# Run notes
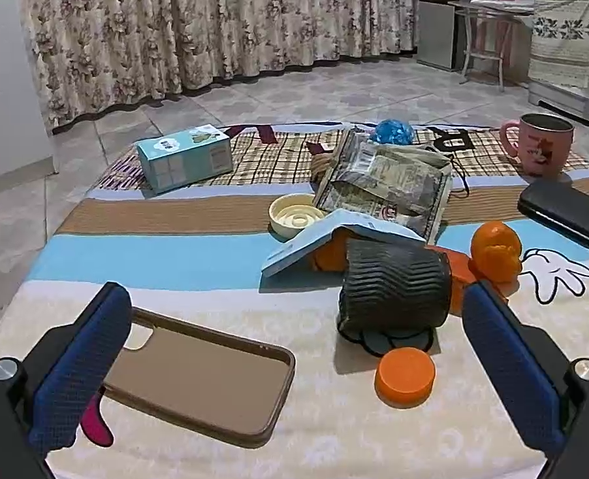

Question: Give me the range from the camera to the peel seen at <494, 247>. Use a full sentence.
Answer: The peel seen at <494, 247> is at a depth of 30.9 cm.

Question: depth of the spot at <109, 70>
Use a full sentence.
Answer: Along the camera's viewing axis, the spot at <109, 70> is 201.9 cm out.

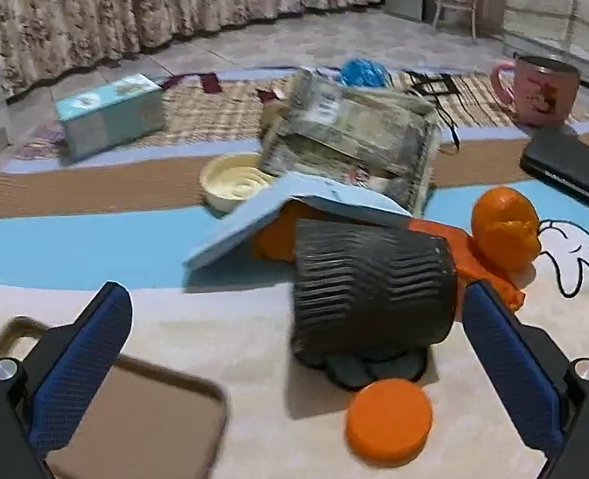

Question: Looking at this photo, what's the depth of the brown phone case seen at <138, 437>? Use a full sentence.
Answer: The brown phone case seen at <138, 437> is at a depth of 17.0 cm.

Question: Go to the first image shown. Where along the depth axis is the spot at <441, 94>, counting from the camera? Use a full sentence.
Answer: The spot at <441, 94> lies at roughly 222.4 cm from the camera.

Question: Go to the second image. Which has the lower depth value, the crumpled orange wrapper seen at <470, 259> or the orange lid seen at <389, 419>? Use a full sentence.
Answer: Of the crumpled orange wrapper seen at <470, 259> and the orange lid seen at <389, 419>, the one in front from the camera's view is the orange lid.

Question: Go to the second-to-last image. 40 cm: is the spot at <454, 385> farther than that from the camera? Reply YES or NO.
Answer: NO.

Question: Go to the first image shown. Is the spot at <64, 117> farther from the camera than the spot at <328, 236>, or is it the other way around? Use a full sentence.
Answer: In terms of distance to the camera, between the spot at <64, 117> and the spot at <328, 236> the larger belongs to the spot at <64, 117>.

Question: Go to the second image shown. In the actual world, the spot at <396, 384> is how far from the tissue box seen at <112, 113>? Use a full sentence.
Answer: The vector from the spot at <396, 384> to the tissue box seen at <112, 113> has a length of 34.4 cm.

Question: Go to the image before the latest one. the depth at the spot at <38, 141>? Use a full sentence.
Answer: Relative to the camera, the spot at <38, 141> sits at a depth of 153.5 cm.

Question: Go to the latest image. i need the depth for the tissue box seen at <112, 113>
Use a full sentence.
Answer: The depth of the tissue box seen at <112, 113> is 35.5 cm.

